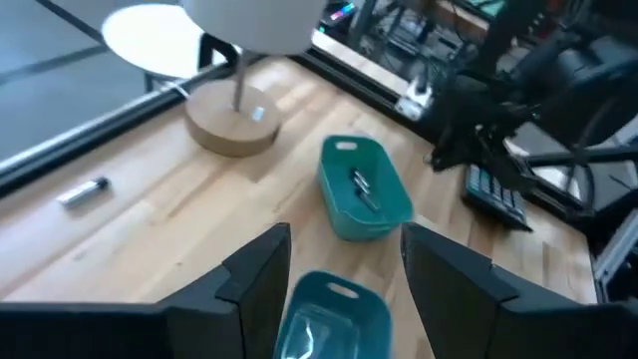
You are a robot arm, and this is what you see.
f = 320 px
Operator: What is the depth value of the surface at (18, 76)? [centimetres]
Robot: 155 centimeters
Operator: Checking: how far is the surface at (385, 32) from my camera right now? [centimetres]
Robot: 224 centimeters
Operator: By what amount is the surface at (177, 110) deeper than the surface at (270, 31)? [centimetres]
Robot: 16 centimeters
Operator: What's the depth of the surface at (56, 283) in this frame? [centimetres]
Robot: 30 centimeters
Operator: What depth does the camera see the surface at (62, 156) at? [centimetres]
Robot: 38 centimeters
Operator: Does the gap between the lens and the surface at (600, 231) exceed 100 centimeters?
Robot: no
